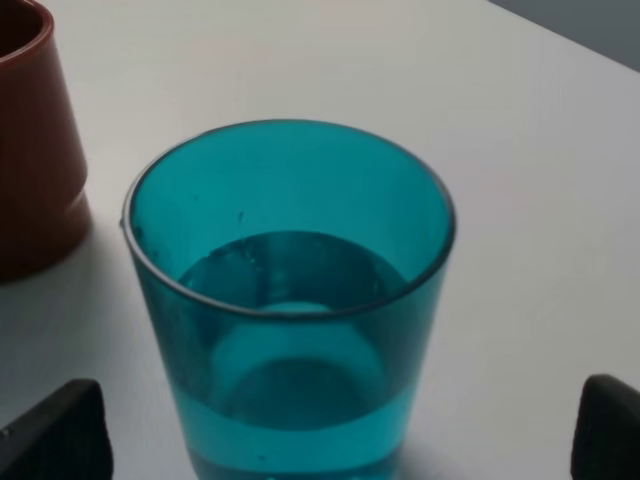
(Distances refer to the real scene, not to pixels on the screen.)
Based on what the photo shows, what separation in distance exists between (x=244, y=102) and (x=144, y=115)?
50 millimetres

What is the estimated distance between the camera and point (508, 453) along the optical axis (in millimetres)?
178

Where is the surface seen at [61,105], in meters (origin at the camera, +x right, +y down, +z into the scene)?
(-0.092, -0.048, 0.217)

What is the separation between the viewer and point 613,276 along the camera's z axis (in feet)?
0.758

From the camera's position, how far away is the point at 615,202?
262 millimetres

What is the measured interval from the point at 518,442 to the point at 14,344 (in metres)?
0.167

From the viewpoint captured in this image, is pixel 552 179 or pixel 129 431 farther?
pixel 552 179

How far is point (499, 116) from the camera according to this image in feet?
1.009

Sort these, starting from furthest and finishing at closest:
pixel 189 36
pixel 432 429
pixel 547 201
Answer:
pixel 189 36
pixel 547 201
pixel 432 429

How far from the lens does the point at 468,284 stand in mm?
227

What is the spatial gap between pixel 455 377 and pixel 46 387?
13.2 cm

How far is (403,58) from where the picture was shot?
351mm

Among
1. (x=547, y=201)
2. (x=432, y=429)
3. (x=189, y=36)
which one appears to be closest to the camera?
(x=432, y=429)

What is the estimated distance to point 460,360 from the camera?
20.2 cm

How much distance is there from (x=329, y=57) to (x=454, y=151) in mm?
107

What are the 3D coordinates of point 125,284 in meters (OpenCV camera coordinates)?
(-0.074, 0.016, 0.230)

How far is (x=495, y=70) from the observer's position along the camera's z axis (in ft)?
1.120

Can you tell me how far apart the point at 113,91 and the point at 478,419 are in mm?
246

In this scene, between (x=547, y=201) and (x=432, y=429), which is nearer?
(x=432, y=429)

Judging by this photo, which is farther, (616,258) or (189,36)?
(189,36)

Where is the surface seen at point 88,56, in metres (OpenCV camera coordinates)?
(-0.132, -0.104, 0.347)

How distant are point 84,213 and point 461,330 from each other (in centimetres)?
15.5

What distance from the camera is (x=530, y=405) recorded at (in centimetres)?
19.0
